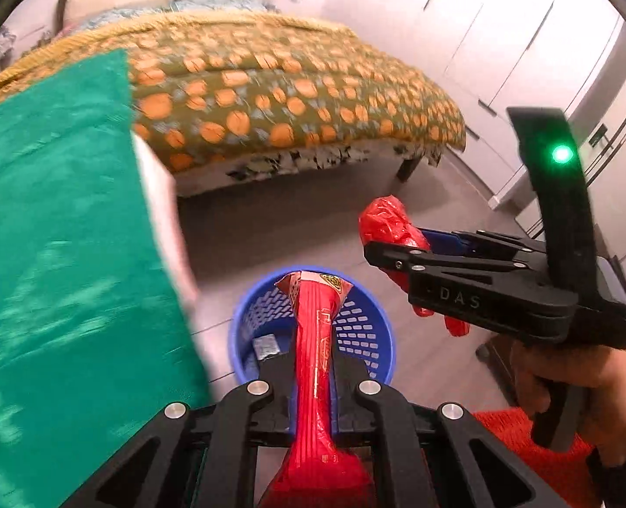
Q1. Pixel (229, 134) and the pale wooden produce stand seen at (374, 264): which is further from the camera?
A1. Not in view

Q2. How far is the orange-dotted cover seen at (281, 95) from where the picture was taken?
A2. Approx. 45 cm

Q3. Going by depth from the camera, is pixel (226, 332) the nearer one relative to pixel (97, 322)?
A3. Nope

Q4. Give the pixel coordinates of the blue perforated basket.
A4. (364, 326)

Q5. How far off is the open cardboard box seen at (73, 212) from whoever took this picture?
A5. Not visible

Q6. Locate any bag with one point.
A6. (384, 221)

